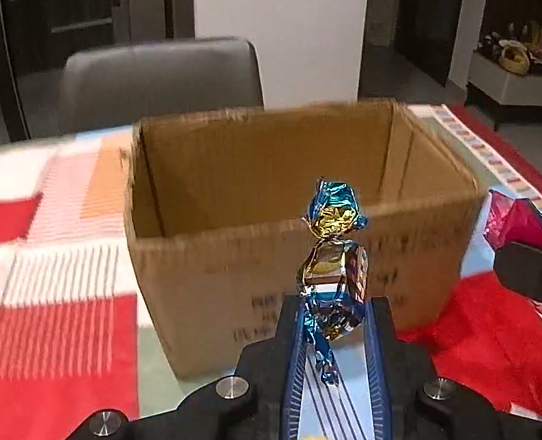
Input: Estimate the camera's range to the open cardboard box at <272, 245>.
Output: 9.2 in
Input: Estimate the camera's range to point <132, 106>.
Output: 27.3 in
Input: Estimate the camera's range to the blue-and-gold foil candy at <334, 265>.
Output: 4.8 in
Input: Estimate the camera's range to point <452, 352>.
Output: 12.8 in
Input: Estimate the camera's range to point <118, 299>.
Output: 15.0 in
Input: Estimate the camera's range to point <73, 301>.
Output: 14.9 in
